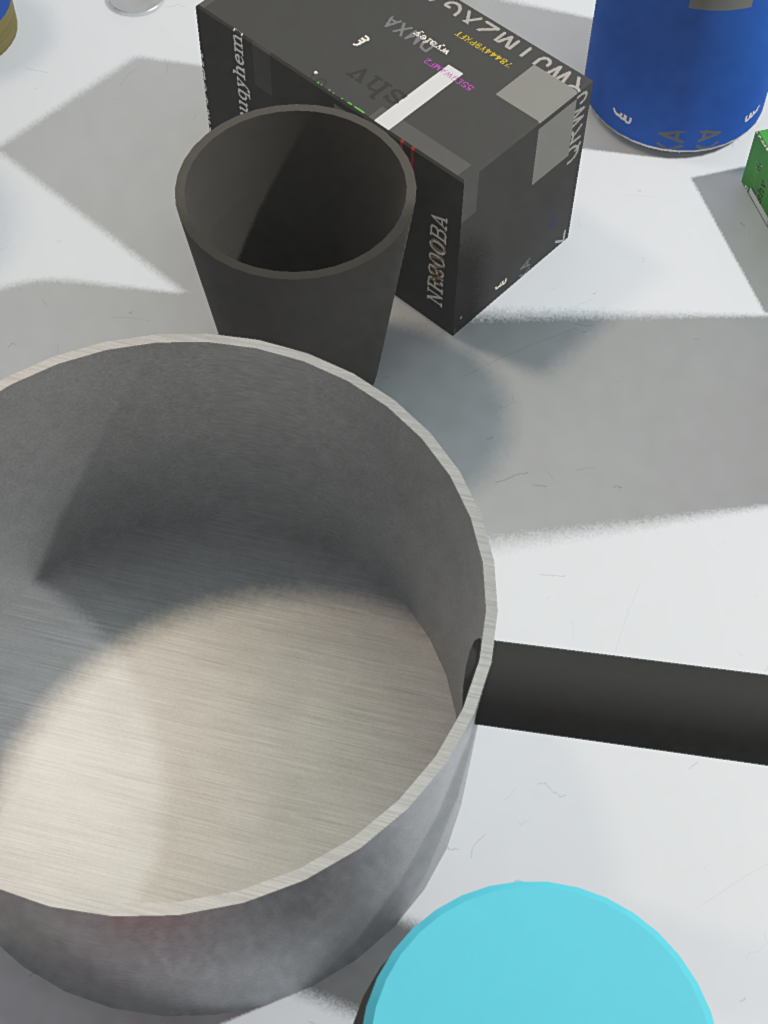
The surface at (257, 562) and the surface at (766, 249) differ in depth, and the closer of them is the surface at (257, 562).
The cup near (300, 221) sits 53.2 cm from the camera.
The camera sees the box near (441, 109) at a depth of 51.2 cm.
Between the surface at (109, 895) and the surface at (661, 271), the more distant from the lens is the surface at (661, 271).
